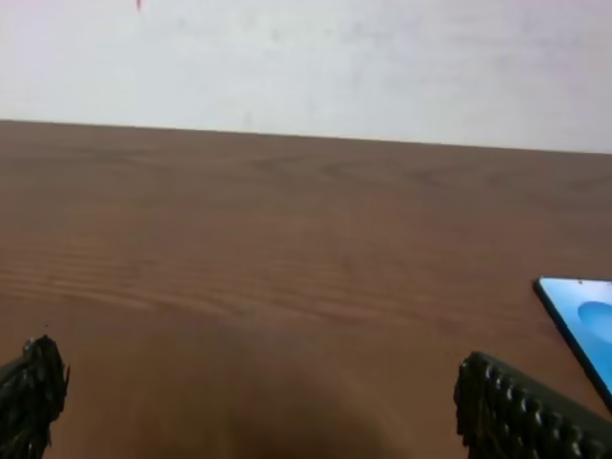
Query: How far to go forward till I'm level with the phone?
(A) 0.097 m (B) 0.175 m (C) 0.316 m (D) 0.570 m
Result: B
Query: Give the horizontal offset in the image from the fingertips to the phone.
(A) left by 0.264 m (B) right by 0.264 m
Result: B
